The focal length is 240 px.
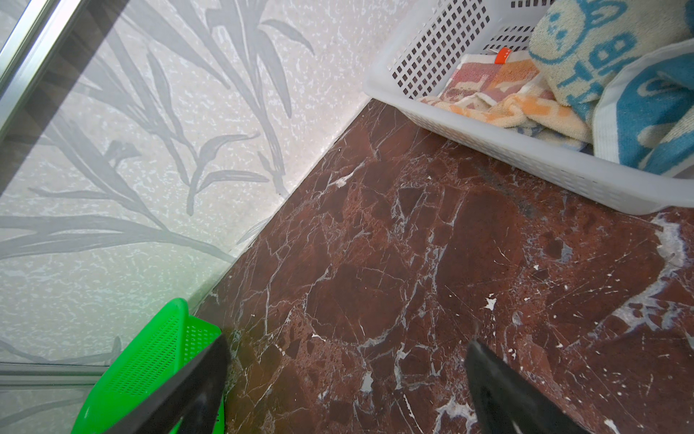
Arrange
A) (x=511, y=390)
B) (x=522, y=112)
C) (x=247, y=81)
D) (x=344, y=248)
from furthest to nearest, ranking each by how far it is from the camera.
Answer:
(x=247, y=81) → (x=344, y=248) → (x=522, y=112) → (x=511, y=390)

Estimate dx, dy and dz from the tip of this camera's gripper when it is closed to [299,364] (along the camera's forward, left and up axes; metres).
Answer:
(0.249, 0.065, -0.144)

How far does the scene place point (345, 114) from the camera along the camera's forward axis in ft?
1.77

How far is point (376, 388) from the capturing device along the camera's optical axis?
26.9 centimetres

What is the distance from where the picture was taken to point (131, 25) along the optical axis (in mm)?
339

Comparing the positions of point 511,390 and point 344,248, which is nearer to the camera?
point 511,390

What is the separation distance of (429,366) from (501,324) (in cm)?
7.9

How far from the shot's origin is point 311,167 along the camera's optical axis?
22.33 inches

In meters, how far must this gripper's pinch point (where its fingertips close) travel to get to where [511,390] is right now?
0.05

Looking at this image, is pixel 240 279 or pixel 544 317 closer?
pixel 544 317

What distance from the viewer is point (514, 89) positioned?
0.28 meters

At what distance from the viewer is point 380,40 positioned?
0.49 m

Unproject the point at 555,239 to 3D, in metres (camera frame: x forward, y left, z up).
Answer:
(0.228, -0.196, -0.020)

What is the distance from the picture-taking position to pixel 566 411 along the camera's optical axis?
0.18 m

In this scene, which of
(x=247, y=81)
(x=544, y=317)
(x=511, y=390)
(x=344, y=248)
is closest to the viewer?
(x=511, y=390)

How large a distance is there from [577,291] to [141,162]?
2.006ft

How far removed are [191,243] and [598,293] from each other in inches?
25.32

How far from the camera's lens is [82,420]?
482mm

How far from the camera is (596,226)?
21.4 centimetres

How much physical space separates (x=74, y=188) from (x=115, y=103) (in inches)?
6.14

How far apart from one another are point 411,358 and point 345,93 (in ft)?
1.54

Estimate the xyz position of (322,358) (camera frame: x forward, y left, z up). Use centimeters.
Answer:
(32.4, 3.1, -17.8)

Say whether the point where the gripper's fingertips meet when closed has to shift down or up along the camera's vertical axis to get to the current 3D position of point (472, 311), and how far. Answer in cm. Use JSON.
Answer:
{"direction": "down", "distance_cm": 3.8}

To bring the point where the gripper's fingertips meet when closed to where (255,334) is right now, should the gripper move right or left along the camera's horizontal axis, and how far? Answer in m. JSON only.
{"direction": "left", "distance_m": 0.155}

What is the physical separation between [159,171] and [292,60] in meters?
0.31

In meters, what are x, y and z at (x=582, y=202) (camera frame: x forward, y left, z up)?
(0.227, -0.221, 0.012)

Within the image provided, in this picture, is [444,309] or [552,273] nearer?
[552,273]
